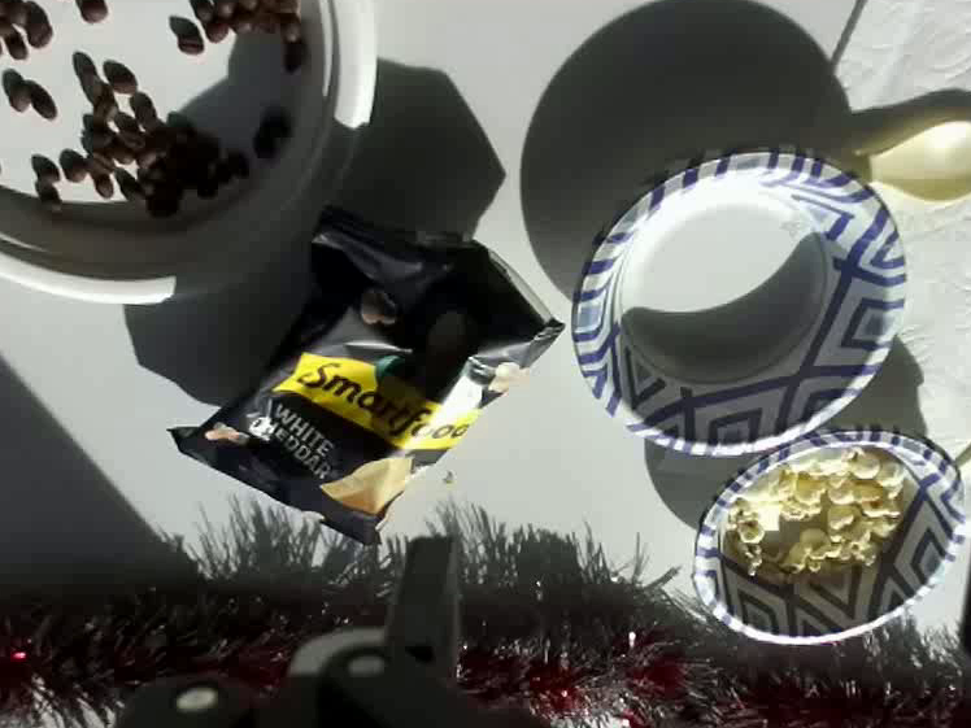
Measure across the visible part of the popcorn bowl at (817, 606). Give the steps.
True size ≈ 14.1 cm
Edges: (696, 548), (964, 527)
Size in pixels = √((964 − 696)² + (548 − 527)²) = 269 px
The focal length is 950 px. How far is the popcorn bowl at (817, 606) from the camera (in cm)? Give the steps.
Distance from the camera = focal length × true size / size in pixels = 950 × 14.1 / 269 = 49.8 cm
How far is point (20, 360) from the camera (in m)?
0.468
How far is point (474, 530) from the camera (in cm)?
53.2
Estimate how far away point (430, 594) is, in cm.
13.5
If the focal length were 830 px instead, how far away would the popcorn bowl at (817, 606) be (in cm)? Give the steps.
Distance from the camera = focal length × true size / size in pixels = 830 × 14.1 / 269 = 43.5 cm
